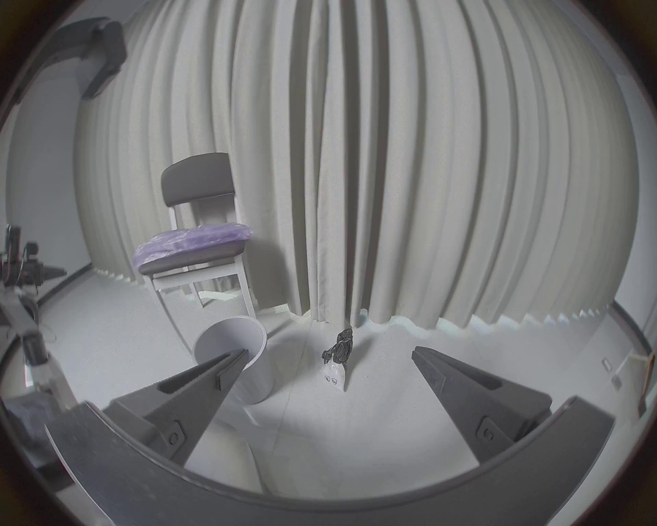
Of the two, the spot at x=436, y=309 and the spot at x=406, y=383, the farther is the spot at x=436, y=309.
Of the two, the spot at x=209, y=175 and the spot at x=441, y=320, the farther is the spot at x=441, y=320.
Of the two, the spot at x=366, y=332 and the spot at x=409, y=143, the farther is the spot at x=366, y=332.
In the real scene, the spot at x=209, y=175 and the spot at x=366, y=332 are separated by 103.6 centimetres, point to point.
